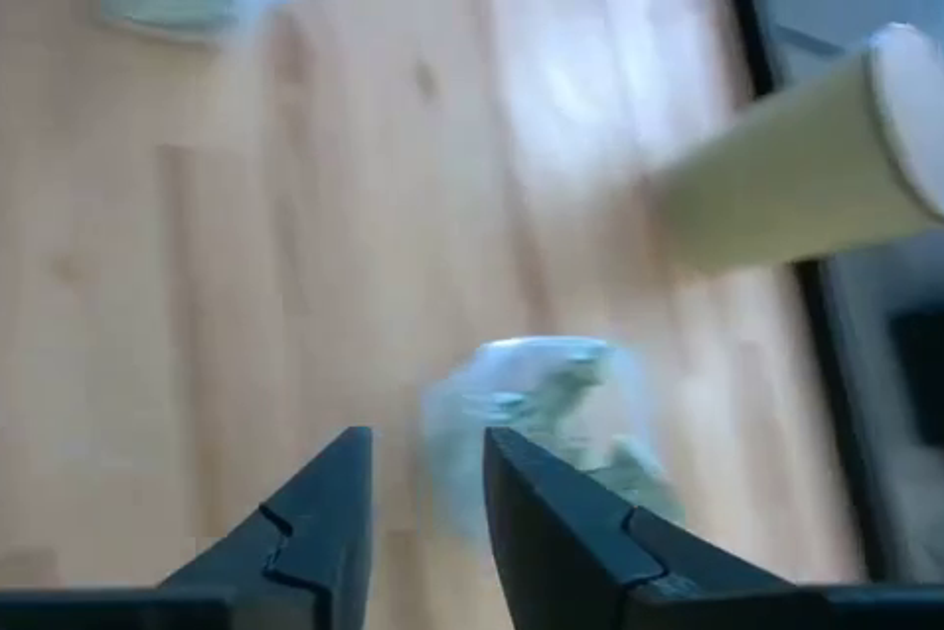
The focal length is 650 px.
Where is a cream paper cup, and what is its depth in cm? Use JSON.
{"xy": [820, 168], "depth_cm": 29.2}
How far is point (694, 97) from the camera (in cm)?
41.0
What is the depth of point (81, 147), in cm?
22.2
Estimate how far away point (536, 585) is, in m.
0.084
